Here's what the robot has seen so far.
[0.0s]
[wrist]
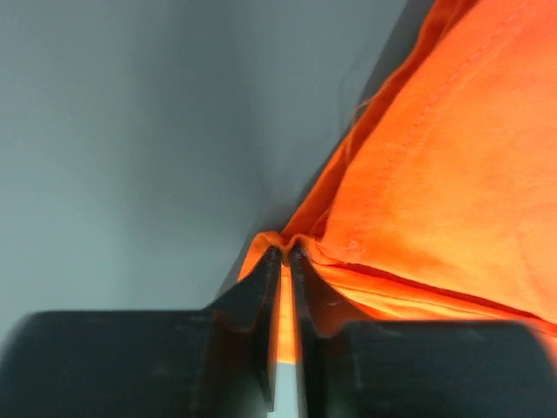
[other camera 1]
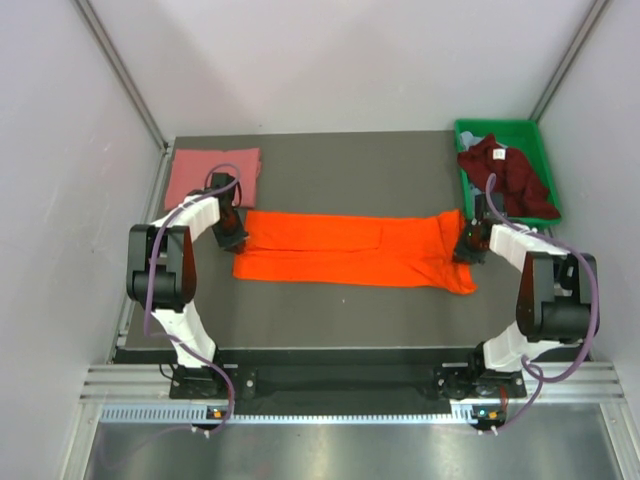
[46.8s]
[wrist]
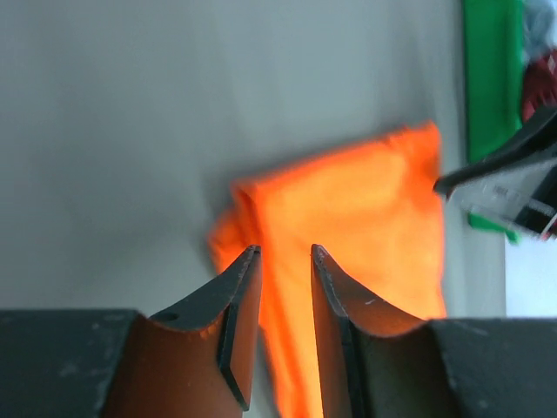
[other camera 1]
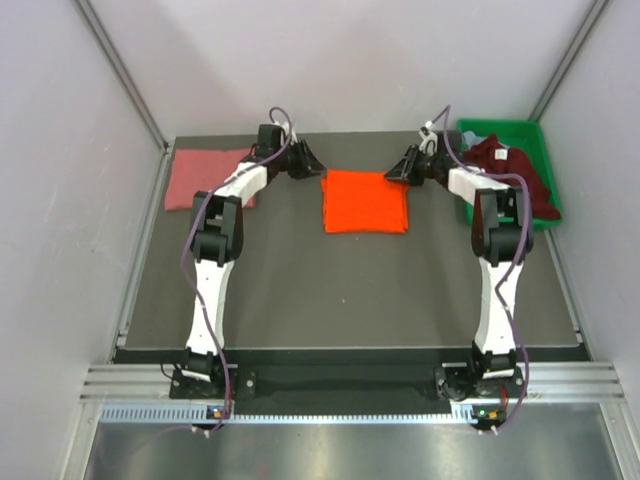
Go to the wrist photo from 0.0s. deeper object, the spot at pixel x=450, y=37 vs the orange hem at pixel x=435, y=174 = orange hem at pixel x=435, y=174
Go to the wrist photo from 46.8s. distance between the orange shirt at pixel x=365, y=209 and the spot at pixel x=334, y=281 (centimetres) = 15
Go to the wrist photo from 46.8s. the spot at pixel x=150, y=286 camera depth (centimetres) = 16
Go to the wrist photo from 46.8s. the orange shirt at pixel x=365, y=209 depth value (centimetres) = 24
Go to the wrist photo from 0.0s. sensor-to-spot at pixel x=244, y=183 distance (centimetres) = 14
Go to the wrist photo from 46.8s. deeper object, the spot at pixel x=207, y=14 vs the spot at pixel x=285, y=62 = spot at pixel x=285, y=62
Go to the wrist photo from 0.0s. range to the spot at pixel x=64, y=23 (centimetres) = 10
